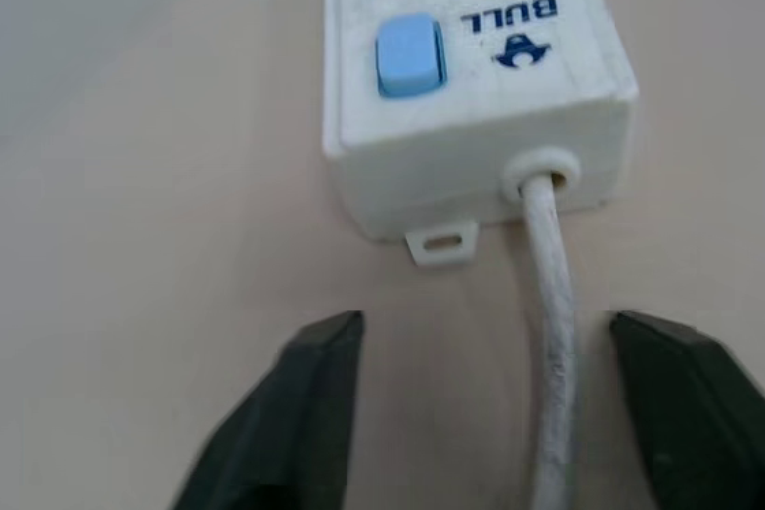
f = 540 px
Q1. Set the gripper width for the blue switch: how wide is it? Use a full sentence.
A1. From the image, the width of the blue switch is estimated at 1.2 cm.

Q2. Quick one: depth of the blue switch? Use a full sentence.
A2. The distance from the camera to the blue switch is 10.3 cm.

